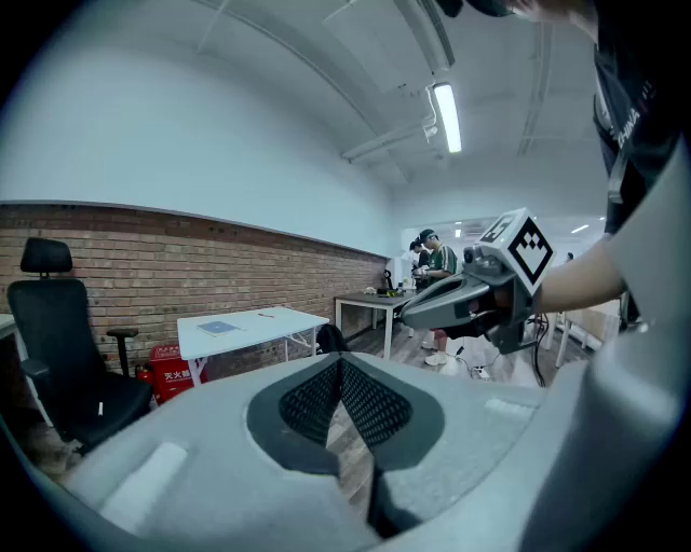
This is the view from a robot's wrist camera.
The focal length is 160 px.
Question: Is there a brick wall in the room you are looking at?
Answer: Yes, there is.

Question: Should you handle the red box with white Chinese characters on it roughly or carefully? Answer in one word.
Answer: Carefully

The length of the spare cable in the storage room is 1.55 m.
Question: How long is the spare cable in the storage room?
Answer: The spare cable in the storage room is 1.55 m long.

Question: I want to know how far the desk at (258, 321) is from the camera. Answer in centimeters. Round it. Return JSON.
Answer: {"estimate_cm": 92}

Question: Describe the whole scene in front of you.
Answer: You are in a bright indoor workspace with a partly brick, partly white wall, where a black office chair stands near a white table with a flat blue item on it. A person on the right holds a gripper with a black-and-white marker cube. More people stand at a table farther back.

